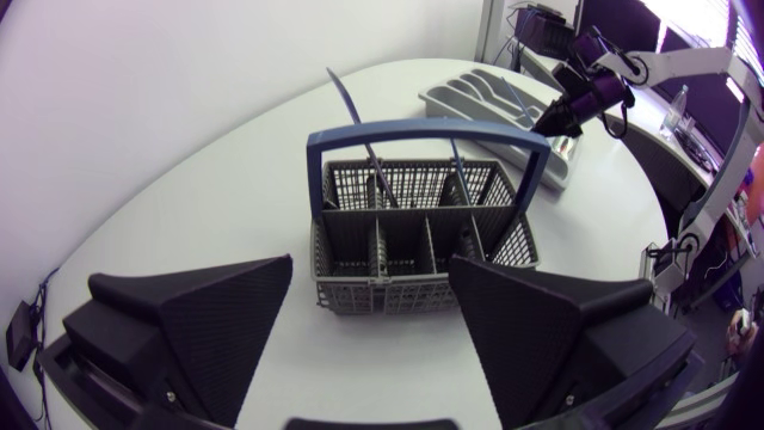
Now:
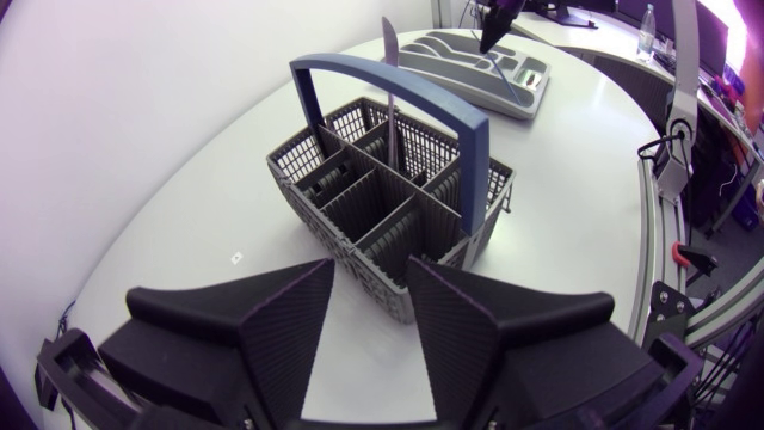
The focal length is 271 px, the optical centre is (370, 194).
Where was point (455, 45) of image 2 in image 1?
[497, 90]
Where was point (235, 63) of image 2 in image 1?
[272, 56]
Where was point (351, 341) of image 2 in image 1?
[367, 389]
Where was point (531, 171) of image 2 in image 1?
[552, 247]
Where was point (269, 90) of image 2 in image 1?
[300, 90]
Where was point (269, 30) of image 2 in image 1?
[314, 28]
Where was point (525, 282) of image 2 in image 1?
hidden
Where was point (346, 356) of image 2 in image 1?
[361, 402]
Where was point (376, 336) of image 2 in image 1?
[391, 387]
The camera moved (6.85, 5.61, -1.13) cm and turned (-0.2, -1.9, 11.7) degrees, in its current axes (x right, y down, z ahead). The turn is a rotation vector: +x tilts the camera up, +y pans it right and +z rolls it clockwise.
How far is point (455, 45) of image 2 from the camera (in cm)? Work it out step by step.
In image 1: (497, 90)
Lens distortion: too large to triangulate
Depth: about 65.5 cm
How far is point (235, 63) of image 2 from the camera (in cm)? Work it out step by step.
In image 1: (272, 56)
Lens distortion: too large to triangulate
Depth: about 57.6 cm
